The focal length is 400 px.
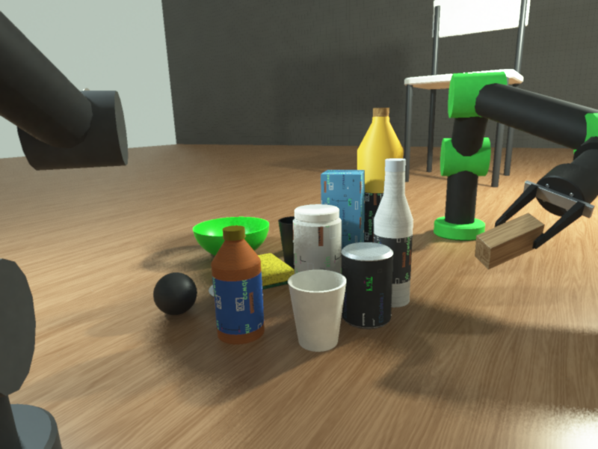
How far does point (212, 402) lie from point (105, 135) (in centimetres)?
35.8

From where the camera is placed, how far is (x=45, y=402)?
0.441m

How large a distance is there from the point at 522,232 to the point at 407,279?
0.588 ft

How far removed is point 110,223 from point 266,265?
2.350ft

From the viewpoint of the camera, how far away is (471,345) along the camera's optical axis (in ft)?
1.726

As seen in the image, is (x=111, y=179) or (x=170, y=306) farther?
(x=111, y=179)

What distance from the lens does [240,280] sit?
52.2cm

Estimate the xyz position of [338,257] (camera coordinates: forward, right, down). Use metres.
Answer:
(0.662, 0.066, 0.054)

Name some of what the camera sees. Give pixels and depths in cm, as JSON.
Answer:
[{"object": "bottle", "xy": [396, 229], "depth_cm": 60.5}, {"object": "cup", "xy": [317, 307], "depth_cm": 49.7}, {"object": "bowl", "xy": [217, 230], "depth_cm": 97.5}, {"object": "ball", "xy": [175, 293], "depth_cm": 60.1}]

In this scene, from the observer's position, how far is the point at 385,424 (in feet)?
1.294

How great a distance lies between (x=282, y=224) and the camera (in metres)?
0.779

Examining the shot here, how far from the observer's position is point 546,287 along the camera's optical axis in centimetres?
69.3

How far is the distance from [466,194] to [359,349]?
0.588 meters

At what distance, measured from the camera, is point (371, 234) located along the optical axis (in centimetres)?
78.3

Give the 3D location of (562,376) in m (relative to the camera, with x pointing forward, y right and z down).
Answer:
(0.459, 0.303, 0.174)

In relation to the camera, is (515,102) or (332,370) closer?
(332,370)

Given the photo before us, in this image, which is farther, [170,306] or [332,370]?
[170,306]

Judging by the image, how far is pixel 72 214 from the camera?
1.387 metres
